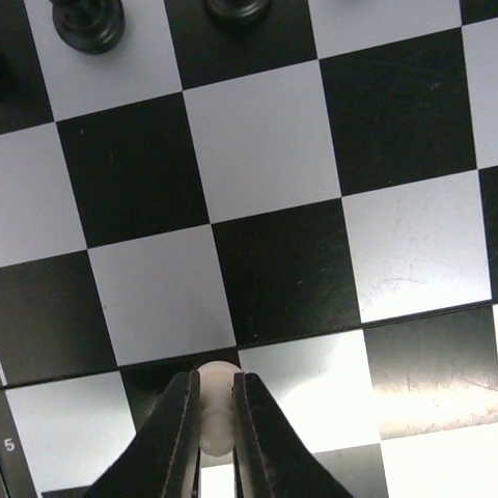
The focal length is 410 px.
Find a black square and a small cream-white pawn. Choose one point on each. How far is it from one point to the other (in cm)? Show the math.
Black square: pixel (395, 95), depth ≈ 9.1 cm
Small cream-white pawn: pixel (217, 438), depth ≈ 8.3 cm
Offset across the image ≈ 8.4 cm
Depth offset = 9.1 − 8.3 = 0.8 cm
Total distance = √(offset across the image² + depth offset²) = √(8.4² + 0.8²) = 8.4 cm
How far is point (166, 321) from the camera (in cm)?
10.3
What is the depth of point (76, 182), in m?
0.10
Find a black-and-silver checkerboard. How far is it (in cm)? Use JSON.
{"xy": [303, 199], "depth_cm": 9.6}
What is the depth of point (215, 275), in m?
0.10
